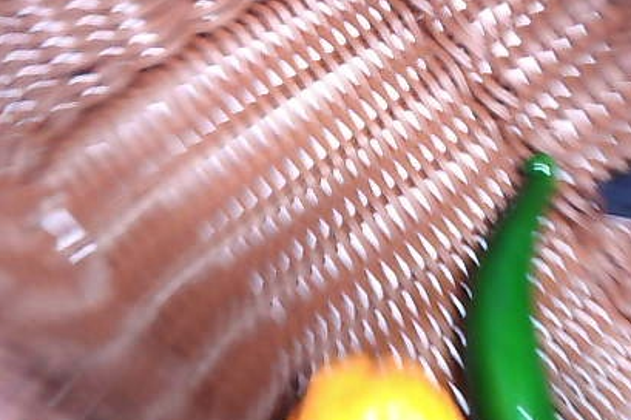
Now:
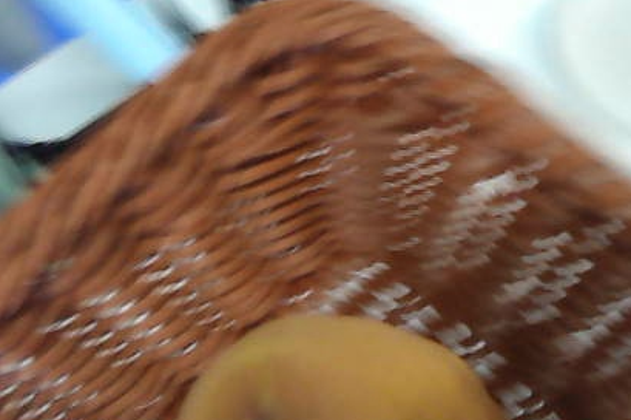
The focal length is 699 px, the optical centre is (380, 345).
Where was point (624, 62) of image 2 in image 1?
out of view
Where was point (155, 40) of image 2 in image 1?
out of view
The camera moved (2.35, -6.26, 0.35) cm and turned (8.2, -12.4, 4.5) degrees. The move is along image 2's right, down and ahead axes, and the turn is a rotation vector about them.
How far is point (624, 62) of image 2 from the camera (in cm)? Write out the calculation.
Match in image 1: out of view, so can't triangulate
Depth by eye ≈ 46.3 cm
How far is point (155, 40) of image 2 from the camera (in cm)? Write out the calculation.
Match in image 1: out of view, so can't triangulate
Depth by eye ≈ 34.5 cm
